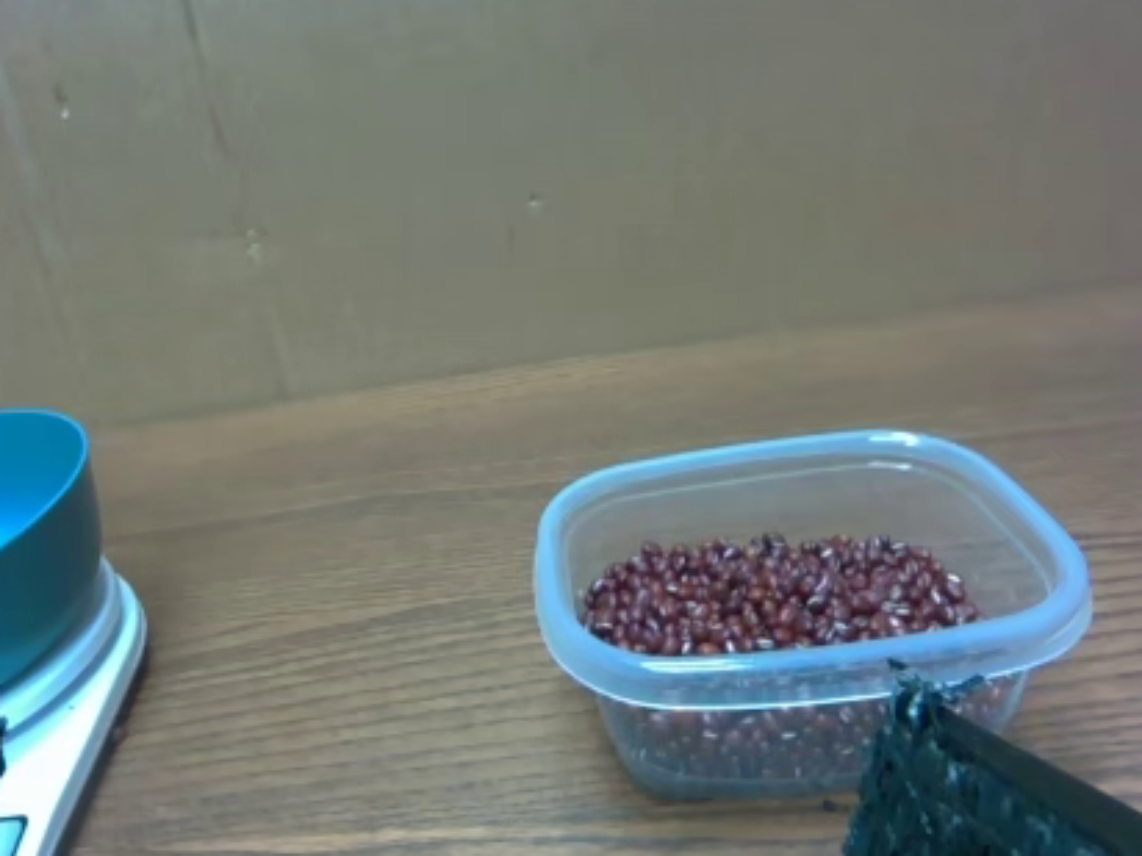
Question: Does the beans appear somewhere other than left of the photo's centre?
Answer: yes

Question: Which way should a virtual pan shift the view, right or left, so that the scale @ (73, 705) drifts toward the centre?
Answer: left

